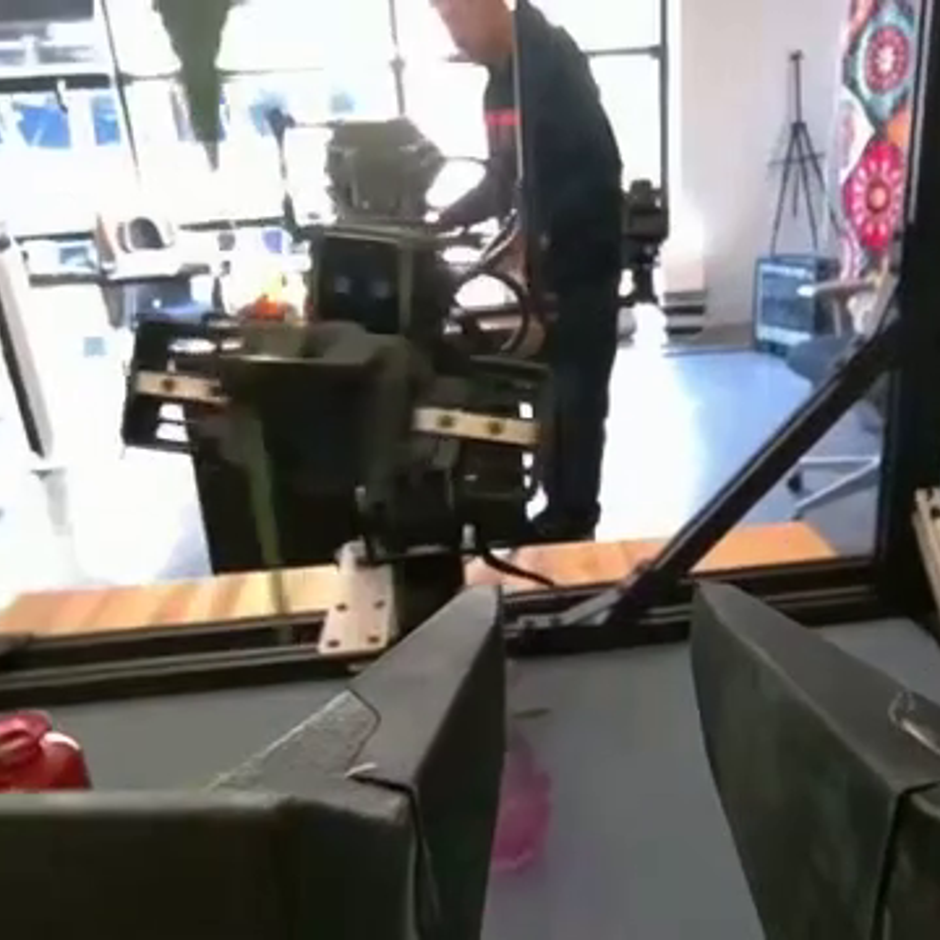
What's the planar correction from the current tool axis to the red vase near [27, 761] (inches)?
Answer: left by 8.8 inches, then down by 7.2 inches
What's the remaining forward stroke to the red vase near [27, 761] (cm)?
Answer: 20.2 centimetres
